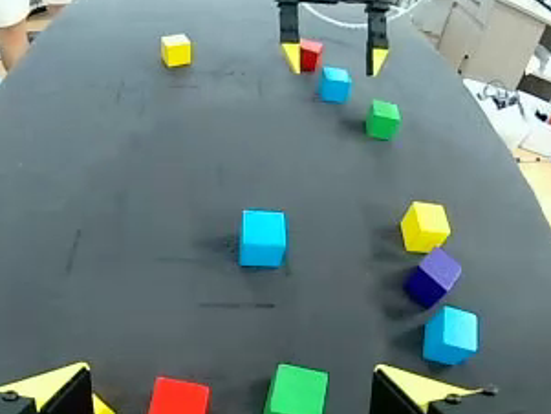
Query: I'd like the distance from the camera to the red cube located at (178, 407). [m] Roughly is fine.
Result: about 0.18m
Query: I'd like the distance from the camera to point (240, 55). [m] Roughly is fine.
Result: about 0.49m
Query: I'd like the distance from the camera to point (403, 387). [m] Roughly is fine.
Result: about 0.09m
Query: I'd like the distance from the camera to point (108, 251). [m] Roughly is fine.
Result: about 0.27m
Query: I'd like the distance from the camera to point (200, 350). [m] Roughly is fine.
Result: about 0.24m
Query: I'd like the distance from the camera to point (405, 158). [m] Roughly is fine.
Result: about 0.40m
